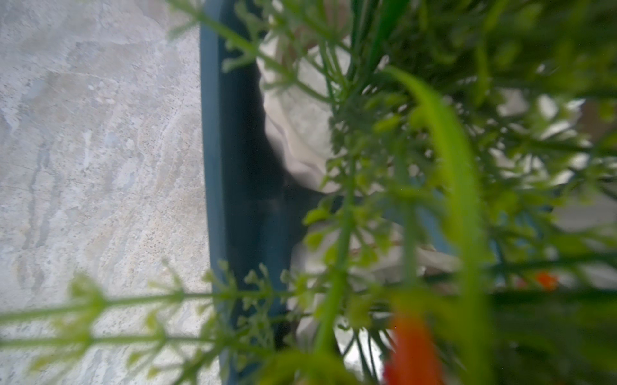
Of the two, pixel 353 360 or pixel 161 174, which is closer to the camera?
pixel 353 360

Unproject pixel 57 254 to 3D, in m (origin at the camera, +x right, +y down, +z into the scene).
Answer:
(-0.177, 0.039, 0.154)

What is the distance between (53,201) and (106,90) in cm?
8.3

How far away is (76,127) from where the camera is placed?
6.08 inches

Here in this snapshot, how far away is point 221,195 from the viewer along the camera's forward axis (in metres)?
0.091

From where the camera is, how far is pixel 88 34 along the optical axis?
154mm

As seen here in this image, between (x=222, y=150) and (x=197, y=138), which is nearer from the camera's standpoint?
(x=222, y=150)

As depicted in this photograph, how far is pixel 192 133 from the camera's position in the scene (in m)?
0.160

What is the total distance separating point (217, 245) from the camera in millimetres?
90

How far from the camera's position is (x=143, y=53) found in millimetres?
157

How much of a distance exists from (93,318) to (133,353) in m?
0.037

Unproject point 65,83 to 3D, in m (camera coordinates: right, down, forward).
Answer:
(-0.170, -0.075, 0.153)

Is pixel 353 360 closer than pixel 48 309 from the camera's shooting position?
Yes

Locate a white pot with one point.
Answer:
[298, 133]

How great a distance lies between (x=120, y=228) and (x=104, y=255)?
0.021m

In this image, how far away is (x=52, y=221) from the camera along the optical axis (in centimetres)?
15.4

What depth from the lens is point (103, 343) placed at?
0.157m

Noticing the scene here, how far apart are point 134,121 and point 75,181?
0.058 m
